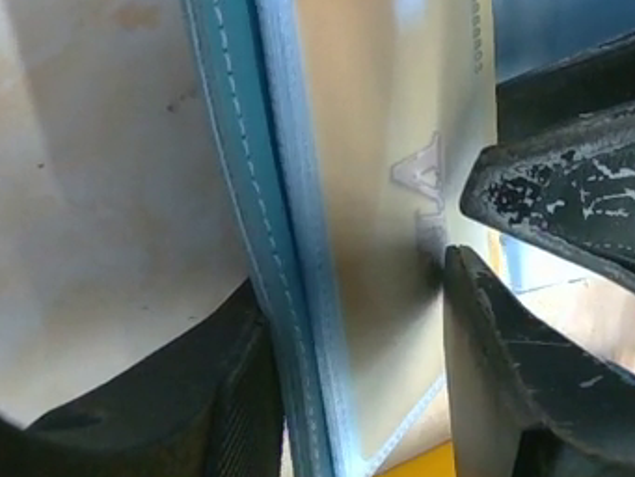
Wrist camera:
pixel (459, 51) depth estimate: 14 cm
distance from camera to pixel (40, 261): 13 cm
estimated depth of pixel (181, 209): 14 cm
pixel (58, 164) depth value: 12 cm
